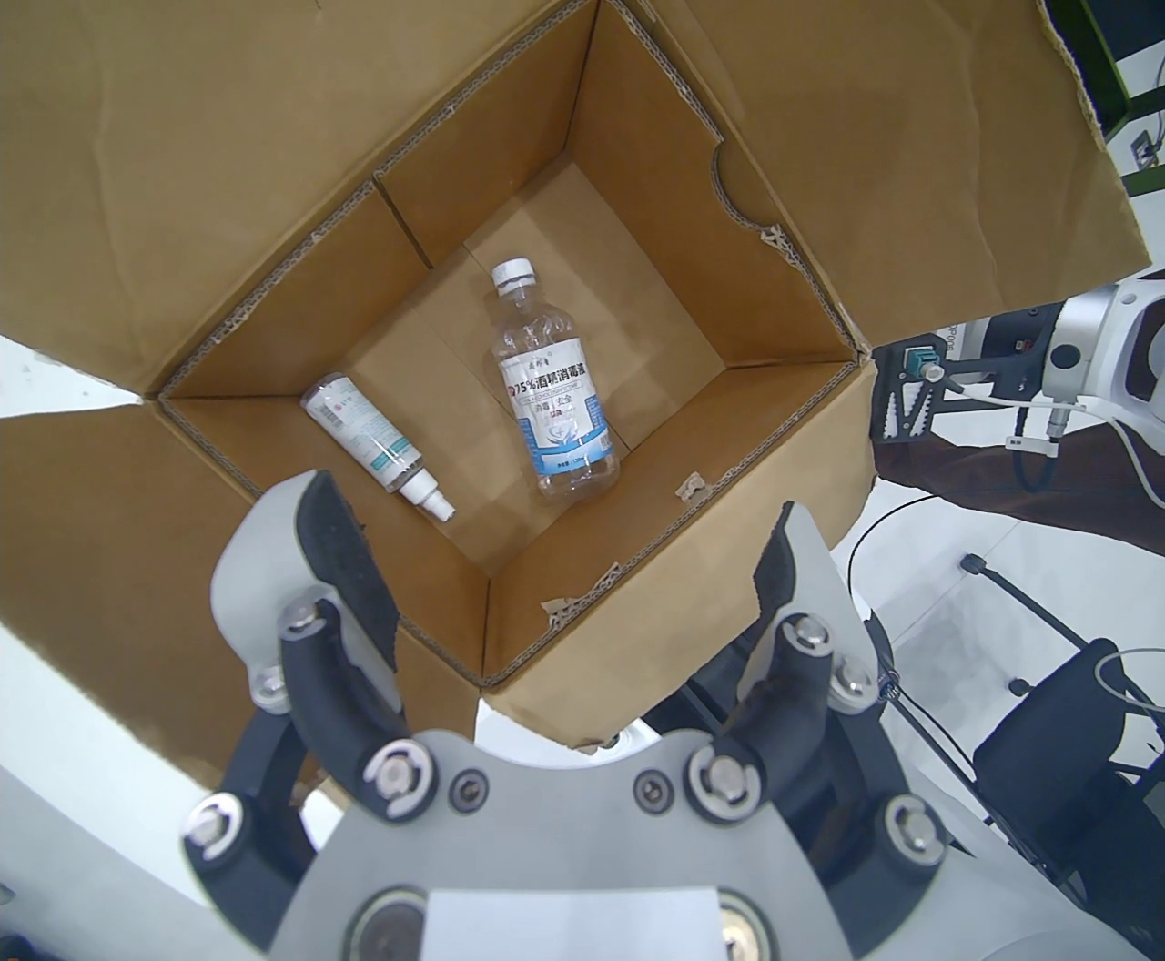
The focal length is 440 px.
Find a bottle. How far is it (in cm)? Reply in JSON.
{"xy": [543, 365], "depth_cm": 30.7}
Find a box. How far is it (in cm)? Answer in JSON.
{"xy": [248, 201], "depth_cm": 17.3}
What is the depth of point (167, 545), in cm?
15.3
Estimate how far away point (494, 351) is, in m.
0.33
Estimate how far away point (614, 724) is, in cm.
25.4
